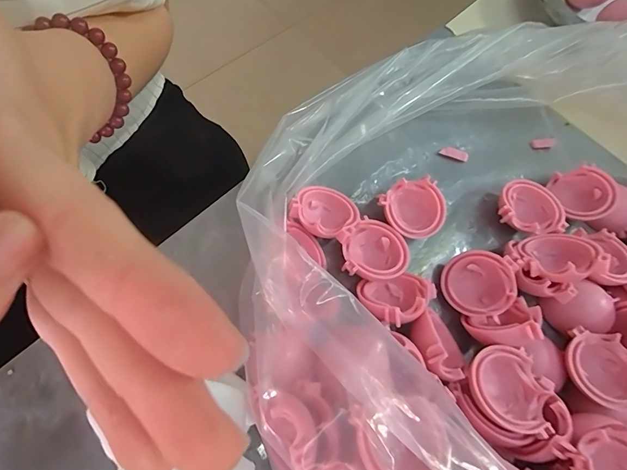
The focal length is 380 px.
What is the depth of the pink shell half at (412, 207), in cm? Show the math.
Endpoints: (378, 203), (445, 203)
Real size ≈ 3.3 cm
Size in pixels = 445 − 378 = 67 px
Distance from the camera = focal length × real size ÷ size in pixels = 380 × 3.3 ÷ 67 = 18.7 cm
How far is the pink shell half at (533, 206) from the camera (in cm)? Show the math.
Endpoints: (498, 212), (565, 212)
Real size ≈ 3.4 cm
Size in pixels = 565 − 498 = 67 px
Distance from the camera = focal length × real size ÷ size in pixels = 380 × 3.4 ÷ 67 = 19.3 cm
